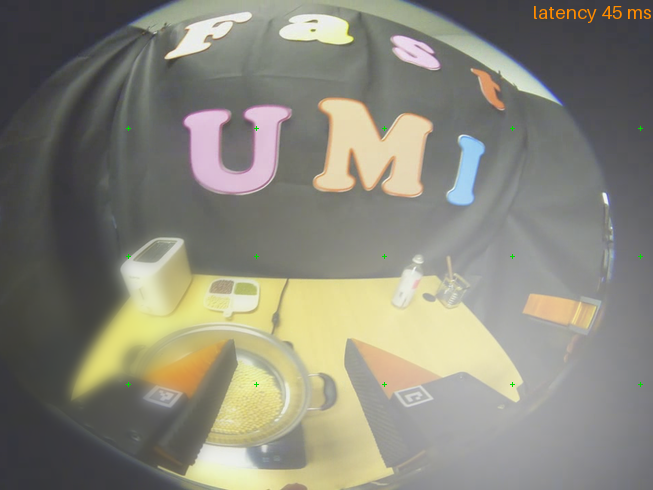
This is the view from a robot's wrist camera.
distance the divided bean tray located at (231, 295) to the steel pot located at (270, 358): 32 centimeters.
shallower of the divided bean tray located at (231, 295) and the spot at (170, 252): The spot at (170, 252).
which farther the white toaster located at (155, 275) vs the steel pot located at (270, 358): The white toaster.
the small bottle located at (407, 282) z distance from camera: 62 centimeters.
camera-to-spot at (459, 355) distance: 44 centimeters.
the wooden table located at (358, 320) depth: 58 centimeters.
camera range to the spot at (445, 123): 56 centimeters.
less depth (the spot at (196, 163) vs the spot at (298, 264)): The spot at (196, 163).
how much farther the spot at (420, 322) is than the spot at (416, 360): 15 centimeters.
